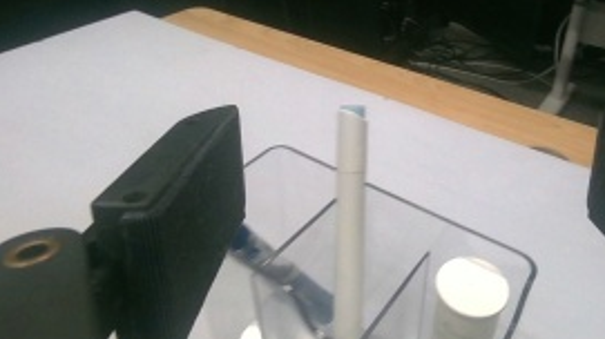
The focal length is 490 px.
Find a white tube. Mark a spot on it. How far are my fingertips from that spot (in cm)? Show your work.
Where the fingertips would meet: pixel (402, 132), depth ≈ 11.2 cm
White tube: pixel (469, 279), depth ≈ 18.0 cm
Forward = object depth − fingertip depth = 18.0 − 11.2 = 6.8 cm
Right of the fingertips ≈ 3.1 cm
Down from the fingertips ≈ 5.9 cm
Distance = √(forward² + right² + down²) = √(6.8² + 3.1² + 5.9²) = 9.5 cm
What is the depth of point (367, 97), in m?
0.473
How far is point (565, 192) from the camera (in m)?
0.359
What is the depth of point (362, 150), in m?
0.198
